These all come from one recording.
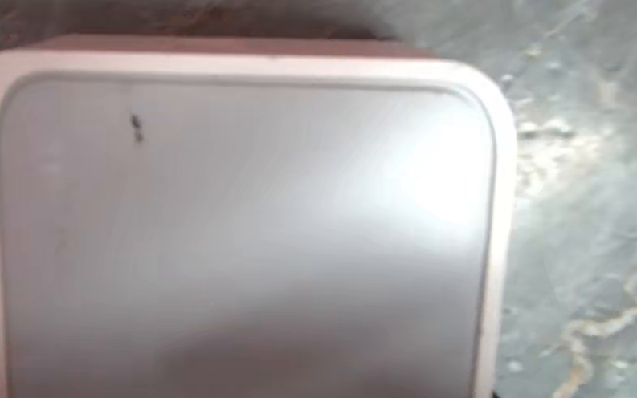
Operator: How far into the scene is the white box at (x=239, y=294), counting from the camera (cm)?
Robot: 7.4 cm
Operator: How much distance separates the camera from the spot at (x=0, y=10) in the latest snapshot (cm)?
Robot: 8.4 cm
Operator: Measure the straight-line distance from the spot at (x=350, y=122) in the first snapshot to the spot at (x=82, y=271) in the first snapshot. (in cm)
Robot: 3.9 cm
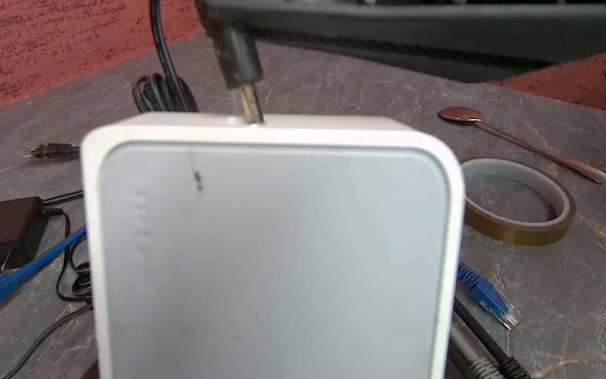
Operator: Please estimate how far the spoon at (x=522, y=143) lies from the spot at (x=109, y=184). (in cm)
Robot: 43.6 cm
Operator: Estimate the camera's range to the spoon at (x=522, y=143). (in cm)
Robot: 41.1 cm
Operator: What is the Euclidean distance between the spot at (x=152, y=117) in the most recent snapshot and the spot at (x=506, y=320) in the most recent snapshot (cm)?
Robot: 26.1 cm
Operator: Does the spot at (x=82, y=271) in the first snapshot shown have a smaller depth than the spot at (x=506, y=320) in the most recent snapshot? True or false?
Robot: true
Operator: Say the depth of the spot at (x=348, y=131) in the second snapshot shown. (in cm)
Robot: 6.9 cm
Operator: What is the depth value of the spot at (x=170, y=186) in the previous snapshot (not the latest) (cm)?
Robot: 6.9 cm
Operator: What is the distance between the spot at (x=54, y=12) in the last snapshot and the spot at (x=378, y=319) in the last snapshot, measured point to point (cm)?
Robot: 62.0 cm
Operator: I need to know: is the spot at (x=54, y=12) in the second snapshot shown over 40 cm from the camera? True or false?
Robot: true
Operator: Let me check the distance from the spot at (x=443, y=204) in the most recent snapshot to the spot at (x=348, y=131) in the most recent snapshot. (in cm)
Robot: 2.1 cm
